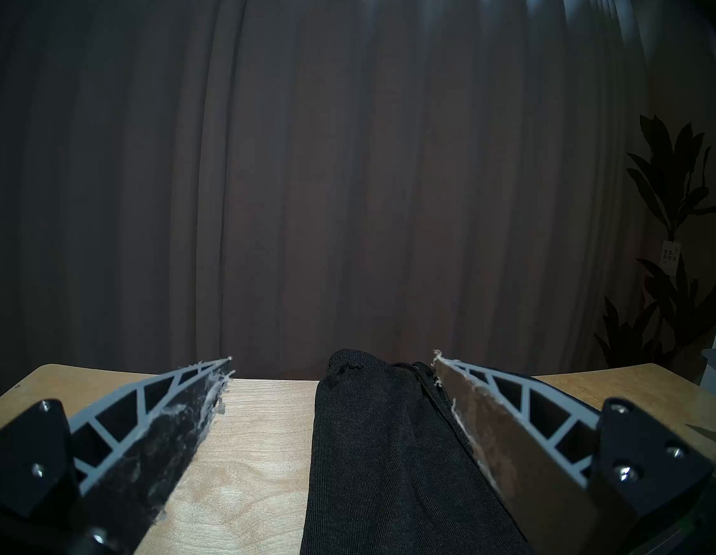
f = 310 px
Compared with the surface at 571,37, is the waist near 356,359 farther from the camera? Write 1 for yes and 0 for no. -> 0
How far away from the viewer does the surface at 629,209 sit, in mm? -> Roughly 1211 millimeters
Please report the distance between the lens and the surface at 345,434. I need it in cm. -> Roughly 30.6 centimeters
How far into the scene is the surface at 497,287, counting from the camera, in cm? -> Roughly 116.6 centimeters
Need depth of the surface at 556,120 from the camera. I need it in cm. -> Roughly 108.1 centimeters
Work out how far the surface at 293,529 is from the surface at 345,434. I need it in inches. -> Roughly 4.2 inches
